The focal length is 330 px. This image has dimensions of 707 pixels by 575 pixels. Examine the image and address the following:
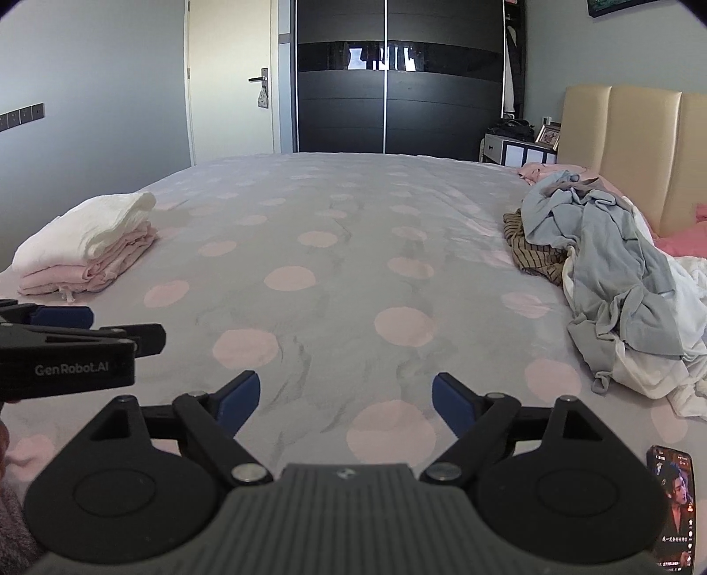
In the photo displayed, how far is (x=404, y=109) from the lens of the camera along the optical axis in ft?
6.775

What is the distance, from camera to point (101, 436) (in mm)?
61

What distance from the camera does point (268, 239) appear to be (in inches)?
23.14

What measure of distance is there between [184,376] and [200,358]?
3.0 cm

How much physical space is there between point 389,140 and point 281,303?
215.8 cm

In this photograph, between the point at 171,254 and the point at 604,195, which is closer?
the point at 604,195

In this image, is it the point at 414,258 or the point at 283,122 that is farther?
the point at 283,122

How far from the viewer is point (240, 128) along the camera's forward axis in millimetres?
2210

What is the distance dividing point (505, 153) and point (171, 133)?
7.546ft

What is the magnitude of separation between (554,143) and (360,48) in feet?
4.859

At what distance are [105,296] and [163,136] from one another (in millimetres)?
2163

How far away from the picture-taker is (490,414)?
0.078m

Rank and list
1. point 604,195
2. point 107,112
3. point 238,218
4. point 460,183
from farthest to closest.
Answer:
point 107,112
point 460,183
point 238,218
point 604,195

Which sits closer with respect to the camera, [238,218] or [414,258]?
[414,258]

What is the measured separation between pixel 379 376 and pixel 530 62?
8.064ft

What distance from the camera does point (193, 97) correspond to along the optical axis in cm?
206.2

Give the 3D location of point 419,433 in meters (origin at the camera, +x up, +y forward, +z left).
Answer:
(-0.115, 0.255, -0.056)

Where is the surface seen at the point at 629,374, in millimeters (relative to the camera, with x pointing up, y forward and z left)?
(-83, 248, -293)

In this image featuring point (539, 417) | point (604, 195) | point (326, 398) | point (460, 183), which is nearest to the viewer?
point (539, 417)

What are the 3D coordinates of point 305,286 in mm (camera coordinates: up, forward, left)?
(13, 448, 63)

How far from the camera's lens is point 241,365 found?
0.317 meters

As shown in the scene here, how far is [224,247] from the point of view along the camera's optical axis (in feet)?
1.837

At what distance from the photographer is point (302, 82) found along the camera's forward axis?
2.060 metres
